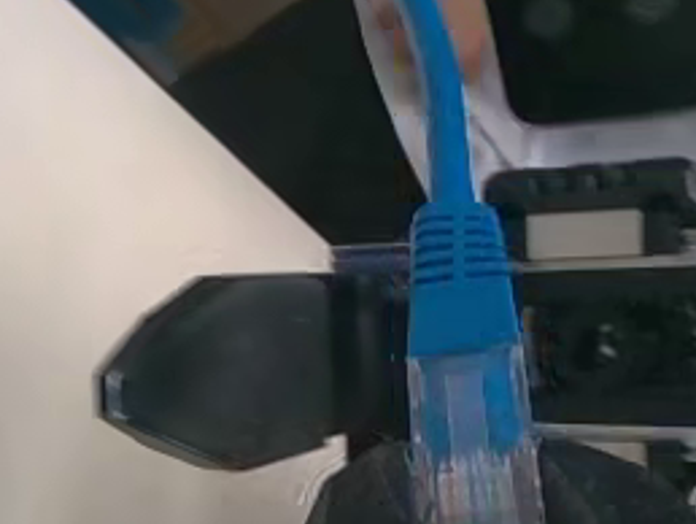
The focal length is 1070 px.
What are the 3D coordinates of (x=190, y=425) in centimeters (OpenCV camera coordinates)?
(-2.3, 2.4, 15.4)

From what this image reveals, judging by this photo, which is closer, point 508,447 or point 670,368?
point 508,447

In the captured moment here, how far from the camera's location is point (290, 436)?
0.588ft

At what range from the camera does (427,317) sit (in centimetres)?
10.7

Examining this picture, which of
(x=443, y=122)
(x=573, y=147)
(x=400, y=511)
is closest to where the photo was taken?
(x=400, y=511)

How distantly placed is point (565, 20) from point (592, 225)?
0.037 meters

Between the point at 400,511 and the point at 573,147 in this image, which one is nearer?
the point at 400,511

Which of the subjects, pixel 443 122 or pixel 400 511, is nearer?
pixel 400 511

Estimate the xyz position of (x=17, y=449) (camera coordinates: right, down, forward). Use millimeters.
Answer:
(-92, 53, 296)

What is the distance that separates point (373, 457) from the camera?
0.089 metres

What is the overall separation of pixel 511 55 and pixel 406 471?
4.94 inches

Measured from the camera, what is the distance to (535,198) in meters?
0.187

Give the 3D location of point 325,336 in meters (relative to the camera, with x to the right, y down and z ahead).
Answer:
(-0.004, 0.014, 0.195)

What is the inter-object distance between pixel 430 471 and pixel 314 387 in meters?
0.096

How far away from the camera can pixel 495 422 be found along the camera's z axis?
0.316ft

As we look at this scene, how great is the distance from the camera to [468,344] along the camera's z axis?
4.07 inches

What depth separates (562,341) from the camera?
18.0 cm

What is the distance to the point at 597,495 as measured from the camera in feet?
0.270

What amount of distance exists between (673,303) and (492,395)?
0.084 metres

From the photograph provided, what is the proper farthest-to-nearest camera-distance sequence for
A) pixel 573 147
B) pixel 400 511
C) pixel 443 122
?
pixel 573 147 → pixel 443 122 → pixel 400 511

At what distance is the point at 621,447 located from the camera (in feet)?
0.549

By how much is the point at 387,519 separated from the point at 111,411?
74 mm
